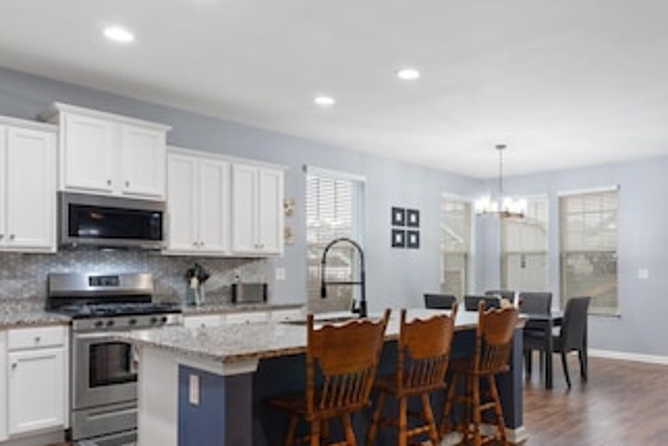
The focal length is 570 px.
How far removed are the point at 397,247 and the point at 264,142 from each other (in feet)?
7.16

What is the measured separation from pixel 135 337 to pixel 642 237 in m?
6.16

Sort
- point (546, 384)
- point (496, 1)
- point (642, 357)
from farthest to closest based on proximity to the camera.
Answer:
point (642, 357), point (546, 384), point (496, 1)

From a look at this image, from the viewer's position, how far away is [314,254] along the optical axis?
635cm

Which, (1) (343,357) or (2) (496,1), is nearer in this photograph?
(1) (343,357)

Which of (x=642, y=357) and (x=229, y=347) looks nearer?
(x=229, y=347)

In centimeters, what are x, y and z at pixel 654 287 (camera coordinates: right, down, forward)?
(400, 80, 646)

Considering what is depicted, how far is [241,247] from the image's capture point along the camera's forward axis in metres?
5.36

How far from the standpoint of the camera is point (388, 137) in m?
6.13

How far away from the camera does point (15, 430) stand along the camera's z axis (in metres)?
3.98

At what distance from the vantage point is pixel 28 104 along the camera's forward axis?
469 cm

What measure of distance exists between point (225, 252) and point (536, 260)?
4669 millimetres

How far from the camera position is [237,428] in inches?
89.8

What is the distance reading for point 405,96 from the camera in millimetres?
4712

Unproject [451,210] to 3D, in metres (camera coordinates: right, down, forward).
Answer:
(1.74, -0.16, 8.11)

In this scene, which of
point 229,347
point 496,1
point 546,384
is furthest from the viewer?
point 546,384

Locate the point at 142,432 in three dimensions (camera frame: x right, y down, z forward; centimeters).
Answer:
(-91, 104, 292)

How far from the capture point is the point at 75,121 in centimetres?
452

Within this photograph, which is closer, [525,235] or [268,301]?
[268,301]

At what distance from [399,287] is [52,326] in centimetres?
405

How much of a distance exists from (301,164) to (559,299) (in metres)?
4.04

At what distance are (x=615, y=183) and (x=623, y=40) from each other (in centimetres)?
413

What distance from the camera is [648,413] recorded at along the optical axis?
4.13 m
